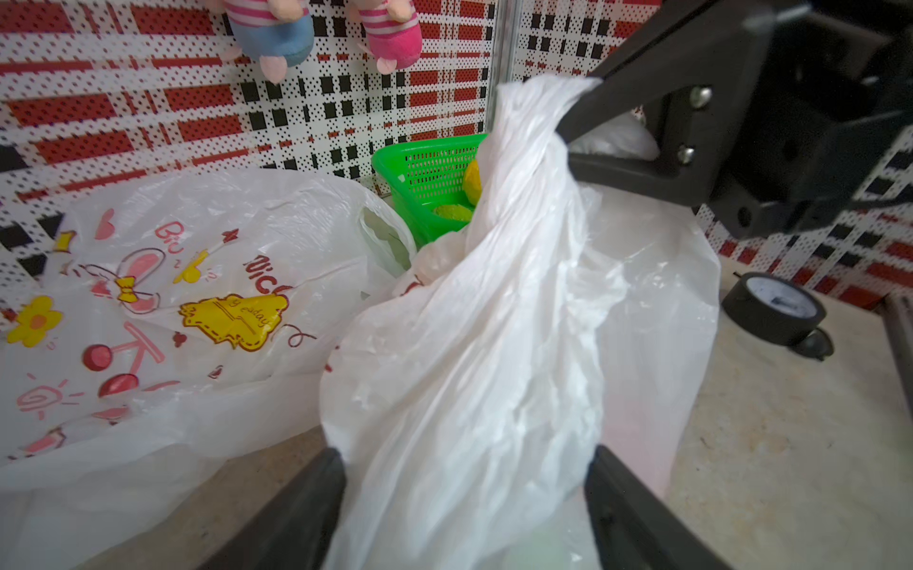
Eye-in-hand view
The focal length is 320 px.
left/right distance from the fingertips to the bag near <210, 278>
Answer in metres. Use signs: + is left.
0.226

How far forward must the end effector still travel before its fingertips draw even with the bag near <210, 278> (metres)?
0.198

